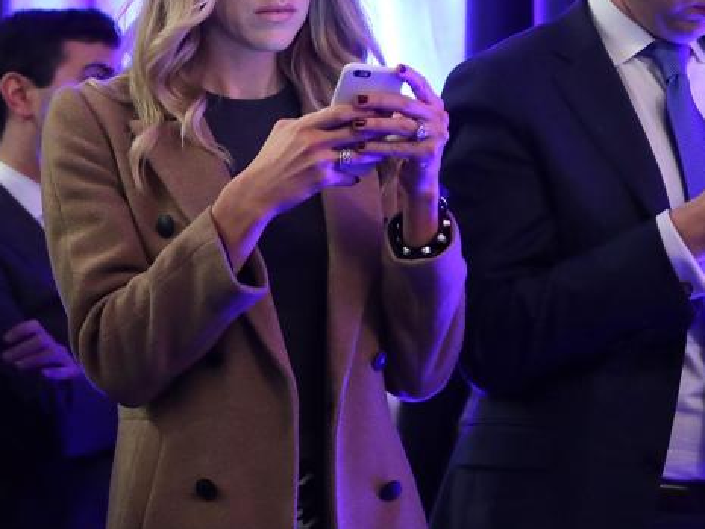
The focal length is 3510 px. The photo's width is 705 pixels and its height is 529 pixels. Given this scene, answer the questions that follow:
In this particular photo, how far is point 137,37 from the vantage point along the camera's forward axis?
4.16m

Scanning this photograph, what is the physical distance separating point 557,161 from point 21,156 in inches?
75.7

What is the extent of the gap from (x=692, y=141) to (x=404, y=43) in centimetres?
302

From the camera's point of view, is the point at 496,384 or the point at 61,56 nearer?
the point at 496,384

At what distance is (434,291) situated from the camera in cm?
391

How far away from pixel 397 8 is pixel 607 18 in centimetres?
286

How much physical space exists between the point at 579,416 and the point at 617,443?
0.09 metres

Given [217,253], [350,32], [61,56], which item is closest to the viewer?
[217,253]

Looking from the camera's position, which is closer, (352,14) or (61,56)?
(352,14)

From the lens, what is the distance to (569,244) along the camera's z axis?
176 inches

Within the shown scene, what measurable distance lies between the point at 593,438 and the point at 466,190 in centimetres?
43

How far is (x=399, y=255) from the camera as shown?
392 cm

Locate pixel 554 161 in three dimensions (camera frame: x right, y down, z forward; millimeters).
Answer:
(256, -131, 4442)

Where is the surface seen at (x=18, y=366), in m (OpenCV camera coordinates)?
(-0.52, 0.16, 5.48)

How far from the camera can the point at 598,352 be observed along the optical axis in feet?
14.1

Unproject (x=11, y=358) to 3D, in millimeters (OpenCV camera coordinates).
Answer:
(-533, 147, 5500)

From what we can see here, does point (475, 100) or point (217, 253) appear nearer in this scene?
point (217, 253)

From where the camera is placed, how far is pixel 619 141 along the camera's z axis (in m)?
4.48

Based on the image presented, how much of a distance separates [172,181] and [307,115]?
23 cm

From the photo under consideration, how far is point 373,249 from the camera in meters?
4.03

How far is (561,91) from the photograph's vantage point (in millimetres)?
4549

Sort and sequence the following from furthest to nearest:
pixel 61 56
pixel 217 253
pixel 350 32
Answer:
1. pixel 61 56
2. pixel 350 32
3. pixel 217 253

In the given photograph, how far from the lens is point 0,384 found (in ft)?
18.1
